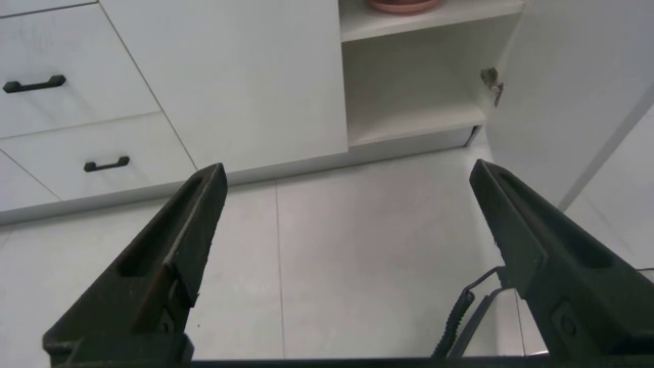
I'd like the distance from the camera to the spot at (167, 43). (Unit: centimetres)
57.9
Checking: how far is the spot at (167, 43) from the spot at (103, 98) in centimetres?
18.4
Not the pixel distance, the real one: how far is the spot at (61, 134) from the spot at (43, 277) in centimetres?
38.5
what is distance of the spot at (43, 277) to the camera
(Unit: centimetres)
81.8
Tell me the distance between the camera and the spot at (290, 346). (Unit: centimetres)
67.4
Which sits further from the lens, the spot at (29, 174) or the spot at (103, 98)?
spot at (29, 174)
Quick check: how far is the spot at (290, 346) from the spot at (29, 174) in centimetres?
71.9
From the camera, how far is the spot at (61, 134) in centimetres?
69.3
